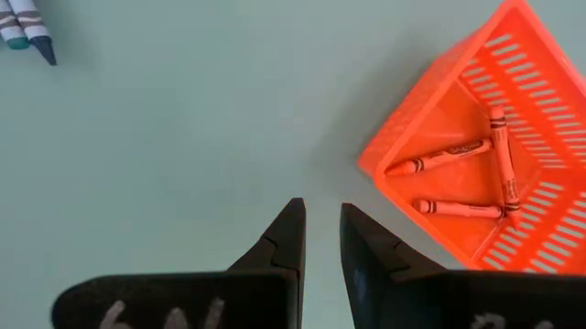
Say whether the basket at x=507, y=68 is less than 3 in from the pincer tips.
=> no
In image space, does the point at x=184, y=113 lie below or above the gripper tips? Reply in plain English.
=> In the image, the point at x=184, y=113 is above the gripper tips.
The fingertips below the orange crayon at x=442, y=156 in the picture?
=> Yes.
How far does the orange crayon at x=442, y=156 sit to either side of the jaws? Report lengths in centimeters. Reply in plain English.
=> The arm's lateral step to align the jaws with the orange crayon at x=442, y=156 is 8.6 cm right.
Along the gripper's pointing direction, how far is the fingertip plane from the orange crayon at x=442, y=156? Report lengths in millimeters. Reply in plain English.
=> Moving straight along its axis, the tool tip reaches the level of the orange crayon at x=442, y=156 after 88 mm.
